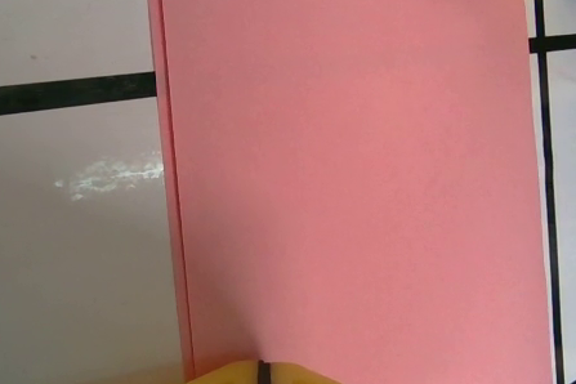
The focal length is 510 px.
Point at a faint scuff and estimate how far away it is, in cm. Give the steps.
Position in the image: (108, 174)
Endpoints: (57, 186), (163, 163)
Size in pixels = sqrt((163 - 57)^2 + (186 - 163)^2) = 108 px
Physical size ≈ 1.7 cm
Depth = focal length * physical size / size in pixels = 510 * 1.7 / 108 = 8.0 cm
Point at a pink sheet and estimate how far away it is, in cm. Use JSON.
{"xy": [340, 31], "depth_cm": 10.0}
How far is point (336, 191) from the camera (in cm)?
10.2
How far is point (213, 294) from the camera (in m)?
0.09
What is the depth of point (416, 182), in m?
0.11
